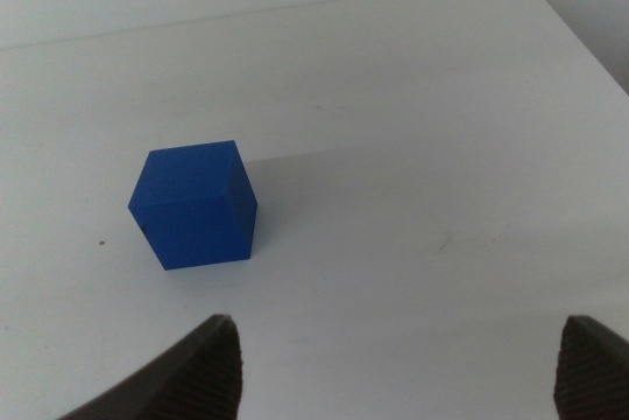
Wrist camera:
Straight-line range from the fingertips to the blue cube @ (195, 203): 190 mm.
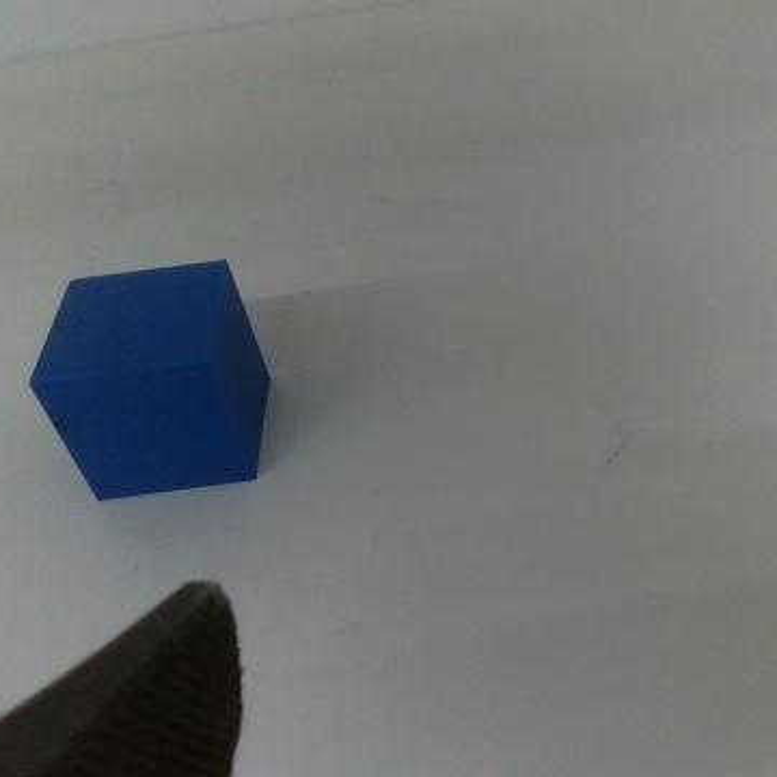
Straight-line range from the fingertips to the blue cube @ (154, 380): 190 mm.
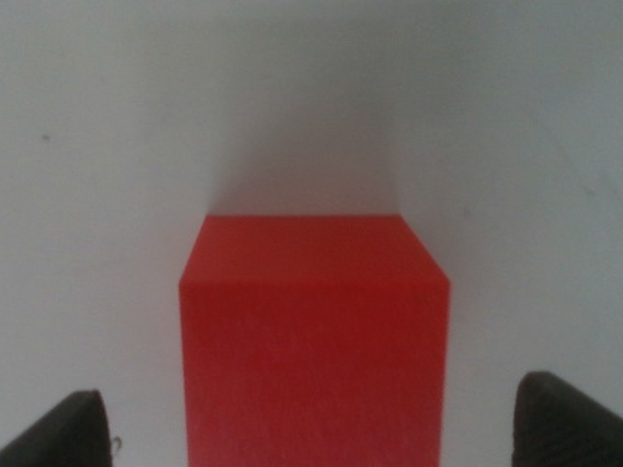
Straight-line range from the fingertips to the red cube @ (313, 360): 14 mm.
